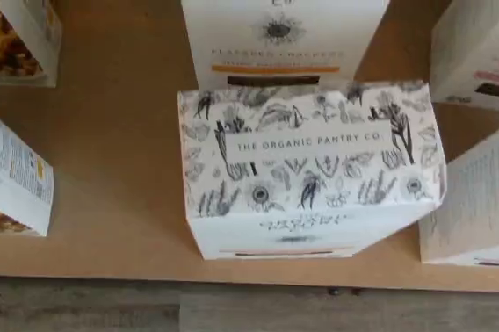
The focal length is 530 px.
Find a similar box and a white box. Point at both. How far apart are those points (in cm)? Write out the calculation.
Similar box: at (280, 35), depth ≈ 33.8 cm
White box: at (309, 167), depth ≈ 24.6 cm
Difference in the image plane ≈ 9.3 cm
Depth difference = 33.8 - 24.6 = 9.2 cm
Total distance = √(difference in the image plane² + depth difference²) = √(9.3² + 9.2²) = 13.1 cm
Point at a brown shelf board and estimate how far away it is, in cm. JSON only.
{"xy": [112, 228], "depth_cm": 42.9}
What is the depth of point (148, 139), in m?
0.443
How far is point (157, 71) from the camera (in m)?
0.455
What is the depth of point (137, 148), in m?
0.442
